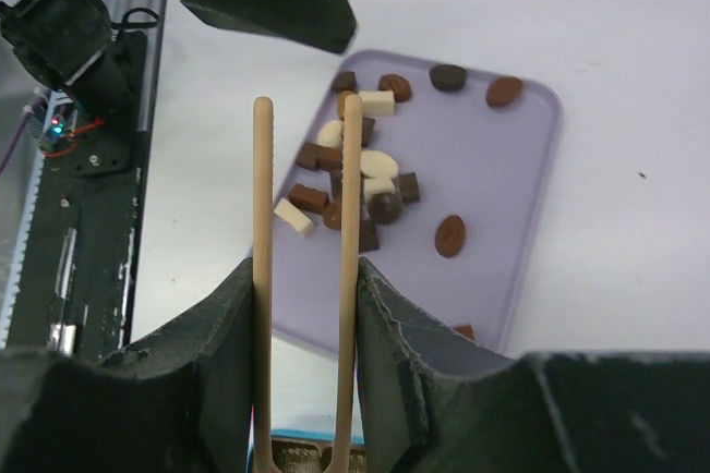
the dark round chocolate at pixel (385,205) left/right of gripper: right
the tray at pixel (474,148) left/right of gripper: right
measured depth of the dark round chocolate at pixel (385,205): 0.401 meters
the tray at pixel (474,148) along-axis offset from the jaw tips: 0.240 meters
